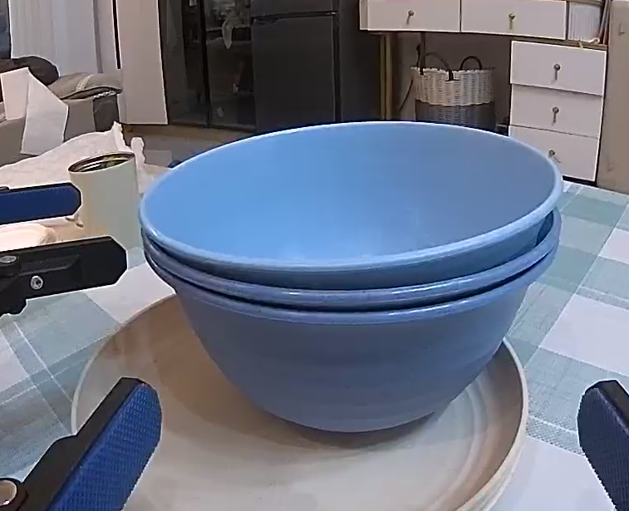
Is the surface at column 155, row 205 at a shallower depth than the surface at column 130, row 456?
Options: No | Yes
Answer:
No
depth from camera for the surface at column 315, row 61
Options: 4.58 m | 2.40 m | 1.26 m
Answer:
2.40 m
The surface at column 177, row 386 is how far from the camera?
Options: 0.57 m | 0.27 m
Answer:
0.27 m
